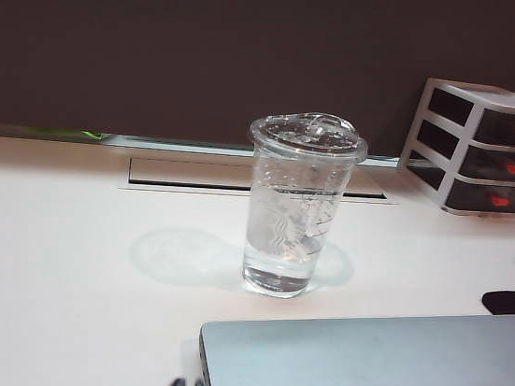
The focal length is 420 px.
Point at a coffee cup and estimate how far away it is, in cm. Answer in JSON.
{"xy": [297, 215], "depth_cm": 33.9}
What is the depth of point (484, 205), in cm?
61.2
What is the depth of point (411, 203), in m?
0.631
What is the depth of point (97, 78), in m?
0.607
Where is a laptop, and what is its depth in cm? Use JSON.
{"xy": [363, 378], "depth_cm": 28.7}
